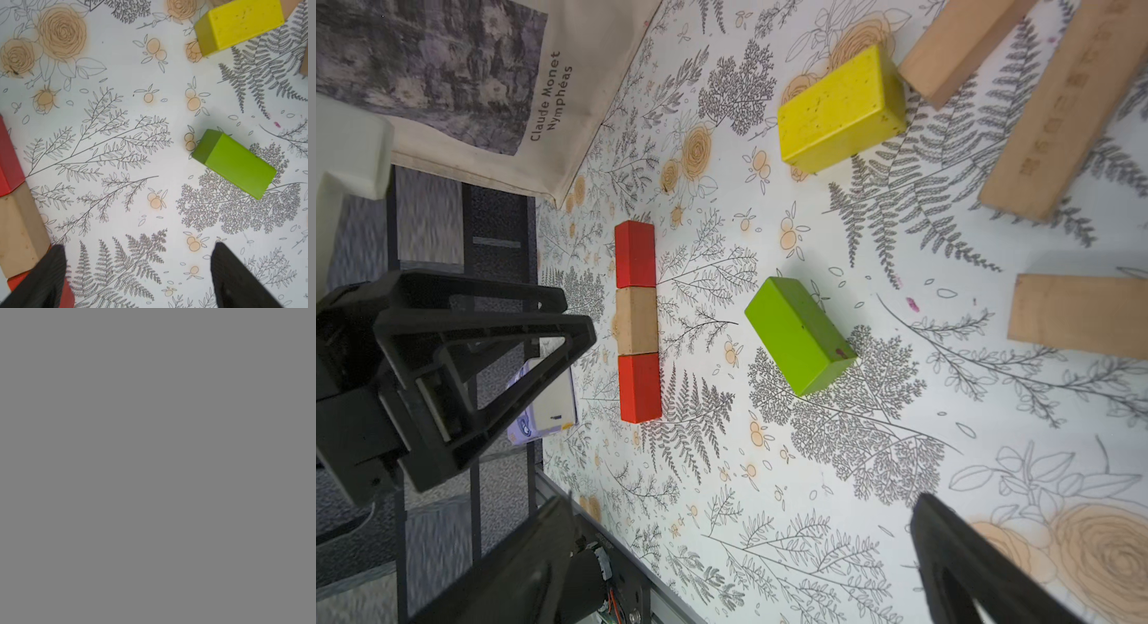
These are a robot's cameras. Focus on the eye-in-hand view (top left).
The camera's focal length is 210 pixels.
Ignore everything else; how wide is the green block near 235,163 (centimetres)? Tell me briefly.
=> Somewhere near 2.9 centimeters.
Guess how far the green block near 235,163 is from the lens. Measure in centimetres. Answer in a sentence.
=> It's 17.8 centimeters away.
